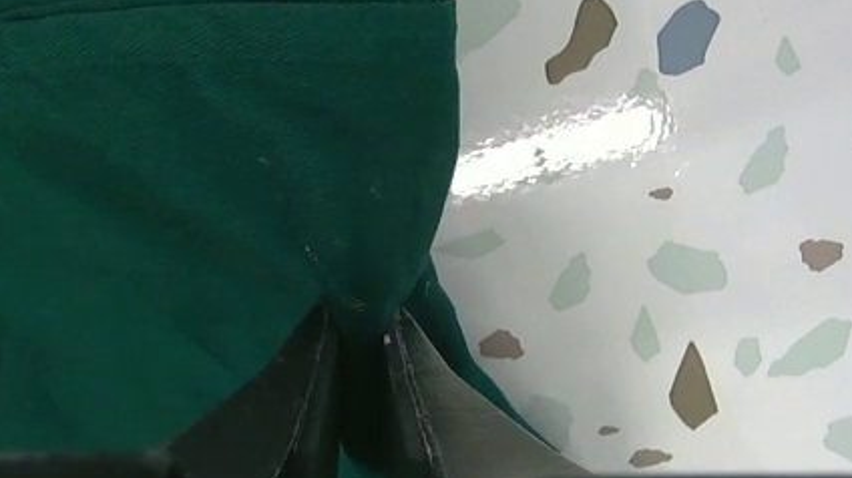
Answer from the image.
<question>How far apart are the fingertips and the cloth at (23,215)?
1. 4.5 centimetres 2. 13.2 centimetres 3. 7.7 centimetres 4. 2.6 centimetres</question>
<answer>3. 7.7 centimetres</answer>
